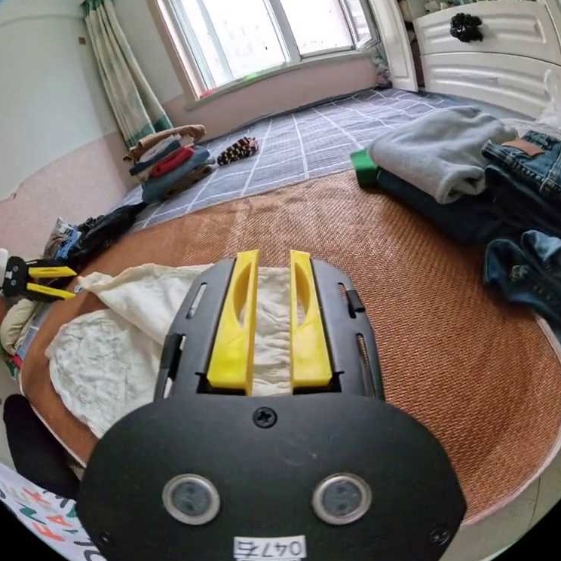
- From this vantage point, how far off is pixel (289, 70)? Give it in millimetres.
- About 1801 millimetres.
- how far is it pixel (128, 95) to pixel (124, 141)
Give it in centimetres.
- 65.3 centimetres or so.
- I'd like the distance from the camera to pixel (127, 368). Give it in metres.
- Estimated at 0.371 metres.
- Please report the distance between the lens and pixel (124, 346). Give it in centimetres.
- I'd estimate 41.7 centimetres.
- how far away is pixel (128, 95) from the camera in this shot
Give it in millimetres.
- Roughly 1590 millimetres.
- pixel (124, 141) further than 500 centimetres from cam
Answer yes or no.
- No
